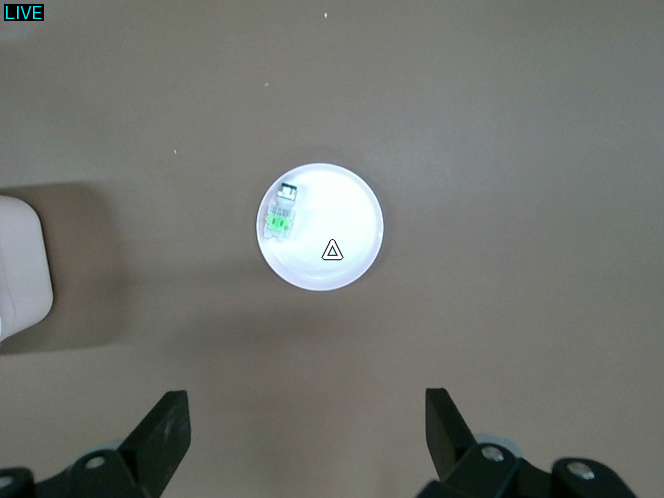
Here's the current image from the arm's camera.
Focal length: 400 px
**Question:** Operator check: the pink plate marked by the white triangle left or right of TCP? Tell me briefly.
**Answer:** Going by the photo, right.

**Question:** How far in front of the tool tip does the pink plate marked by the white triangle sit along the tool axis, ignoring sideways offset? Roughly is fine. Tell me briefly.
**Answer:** Estimated 44 centimeters.

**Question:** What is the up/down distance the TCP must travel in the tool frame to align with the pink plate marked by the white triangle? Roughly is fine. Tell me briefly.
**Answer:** You need 1 centimeter up.

